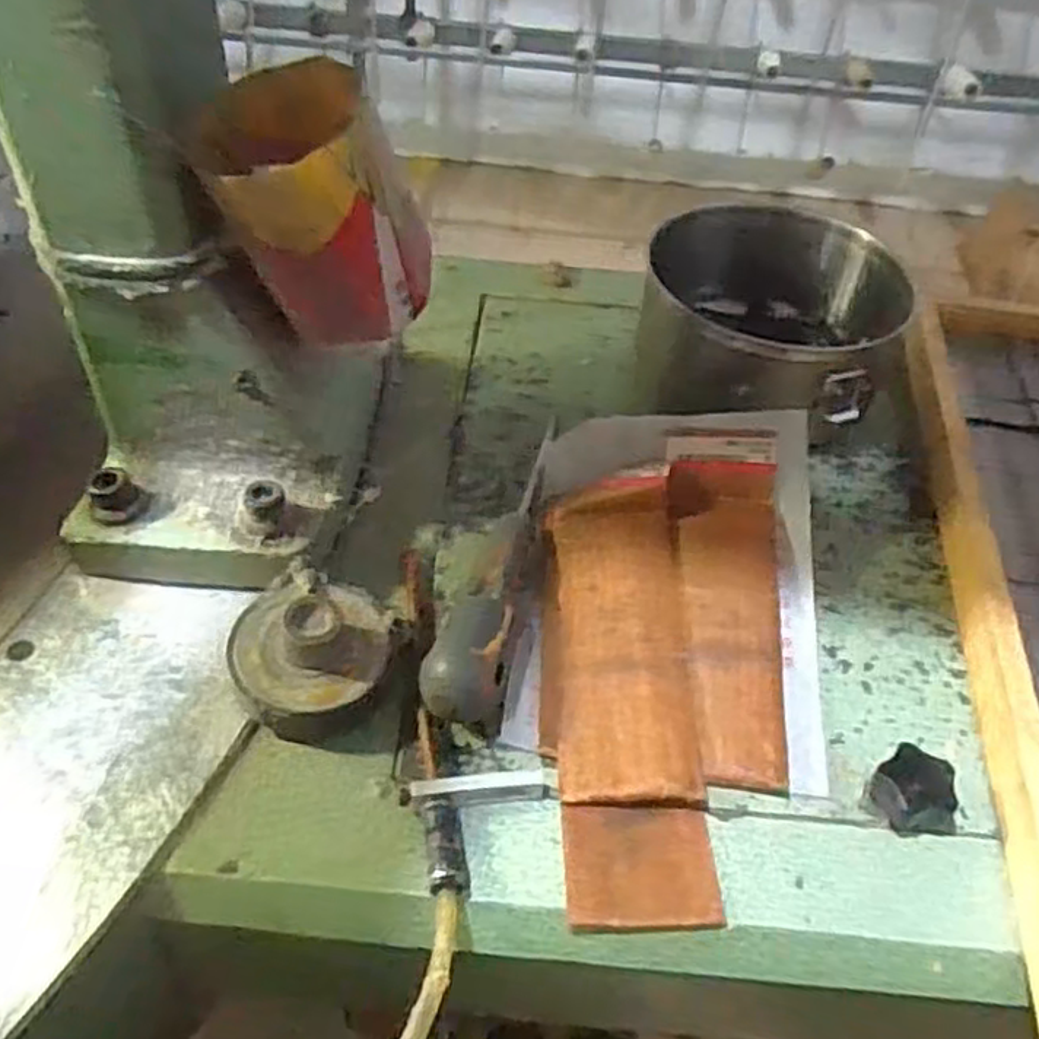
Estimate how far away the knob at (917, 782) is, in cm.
36.1
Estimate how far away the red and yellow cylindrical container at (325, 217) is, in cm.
38.4
